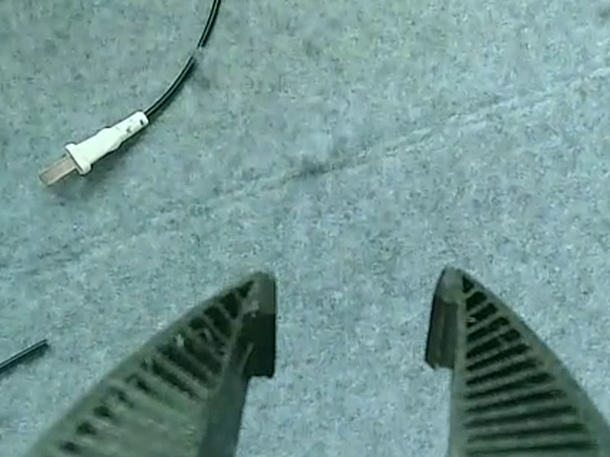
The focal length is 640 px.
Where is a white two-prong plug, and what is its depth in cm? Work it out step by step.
Location: (80, 155)
Opposite edges: (40, 176), (144, 127)
Apparent span = √((144 − 40)² + (176 − 127)²) = 115 px
Physical span ≈ 5.0 cm
Distance from the camera = focal length × physical span ÷ apparent span = 640 × 5.0 ÷ 115 = 27.8 cm
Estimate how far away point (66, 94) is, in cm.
30.3
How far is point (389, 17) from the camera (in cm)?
33.3
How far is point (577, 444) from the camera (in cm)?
8.4
